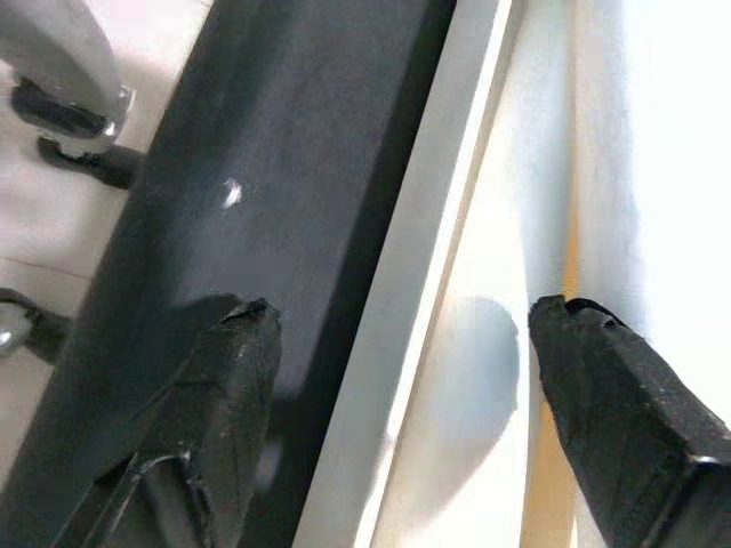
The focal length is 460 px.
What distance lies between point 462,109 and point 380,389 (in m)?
0.08

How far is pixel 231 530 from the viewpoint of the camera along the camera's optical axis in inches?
2.85

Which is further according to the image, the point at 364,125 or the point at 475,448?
the point at 364,125

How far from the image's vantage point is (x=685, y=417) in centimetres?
6.2

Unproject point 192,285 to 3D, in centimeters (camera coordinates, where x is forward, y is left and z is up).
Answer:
(13.0, 4.9, -0.5)

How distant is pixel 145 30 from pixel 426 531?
767 mm

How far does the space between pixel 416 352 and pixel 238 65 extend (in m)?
0.10

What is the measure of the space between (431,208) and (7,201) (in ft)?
2.39

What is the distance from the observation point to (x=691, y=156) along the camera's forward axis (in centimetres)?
10.4

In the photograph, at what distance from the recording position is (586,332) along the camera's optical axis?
3.23 inches

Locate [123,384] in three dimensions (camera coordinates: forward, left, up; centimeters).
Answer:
(12.2, 6.5, -3.1)

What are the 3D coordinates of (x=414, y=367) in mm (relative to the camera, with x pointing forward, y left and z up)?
(107, -11, -23)

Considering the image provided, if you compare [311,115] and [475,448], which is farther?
[311,115]

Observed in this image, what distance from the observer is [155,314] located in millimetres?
126

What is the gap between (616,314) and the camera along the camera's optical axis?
0.10 metres

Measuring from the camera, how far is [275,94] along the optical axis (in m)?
0.15

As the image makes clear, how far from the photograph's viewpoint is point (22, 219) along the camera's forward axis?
2.116 ft

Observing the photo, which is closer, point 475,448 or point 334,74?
point 475,448

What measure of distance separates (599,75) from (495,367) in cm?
7.7

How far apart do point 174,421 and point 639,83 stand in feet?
0.39

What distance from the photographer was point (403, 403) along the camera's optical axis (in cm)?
10.3
